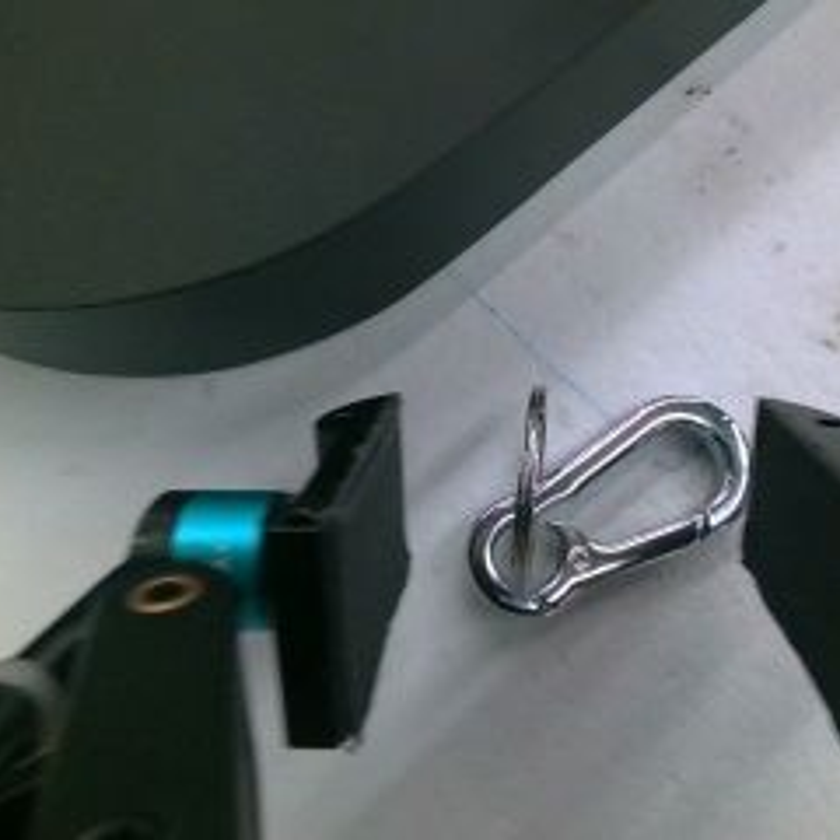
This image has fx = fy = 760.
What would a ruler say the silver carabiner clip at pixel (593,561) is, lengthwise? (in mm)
About 51 mm
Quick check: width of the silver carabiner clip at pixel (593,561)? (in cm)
About 2.0 cm
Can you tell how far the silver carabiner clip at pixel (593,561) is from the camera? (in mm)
About 120 mm
